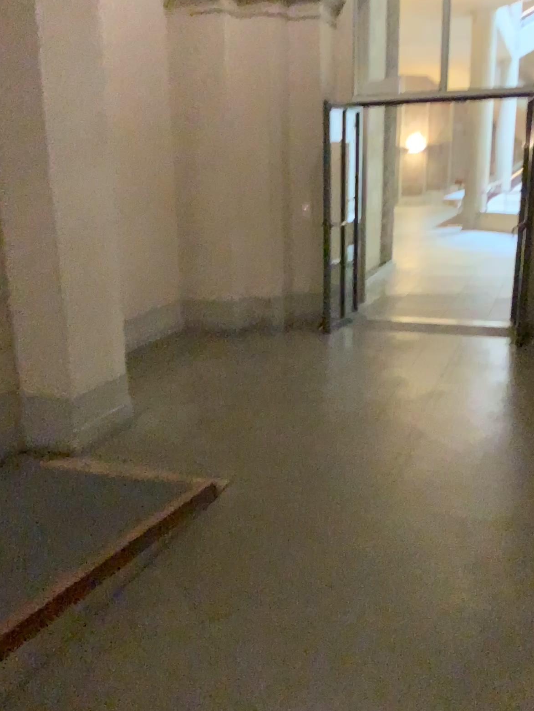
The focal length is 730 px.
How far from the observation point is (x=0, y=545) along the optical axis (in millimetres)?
2940

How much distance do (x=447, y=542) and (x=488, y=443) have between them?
1.23 meters

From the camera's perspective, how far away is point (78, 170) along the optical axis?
3887 mm

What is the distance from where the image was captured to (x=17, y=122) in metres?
3.73

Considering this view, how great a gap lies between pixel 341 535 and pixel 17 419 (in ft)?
6.58

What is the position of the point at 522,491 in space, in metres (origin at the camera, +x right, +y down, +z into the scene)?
(1.25, 0.67, 3.55)

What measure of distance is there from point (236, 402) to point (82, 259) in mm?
1502

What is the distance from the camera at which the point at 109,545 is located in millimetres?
2819

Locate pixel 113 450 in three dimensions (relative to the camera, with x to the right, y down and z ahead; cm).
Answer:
(-88, 54, 416)

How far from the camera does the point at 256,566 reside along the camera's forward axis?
2927 millimetres

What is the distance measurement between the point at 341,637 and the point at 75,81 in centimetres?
301

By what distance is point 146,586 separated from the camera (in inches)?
110

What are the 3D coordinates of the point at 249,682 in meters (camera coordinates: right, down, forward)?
(-0.05, 1.02, 2.27)

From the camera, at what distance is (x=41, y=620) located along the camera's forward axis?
2.33m

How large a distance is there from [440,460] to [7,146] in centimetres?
281

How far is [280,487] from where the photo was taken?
3.64 meters

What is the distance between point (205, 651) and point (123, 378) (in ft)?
7.97

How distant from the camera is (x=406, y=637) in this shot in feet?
8.09
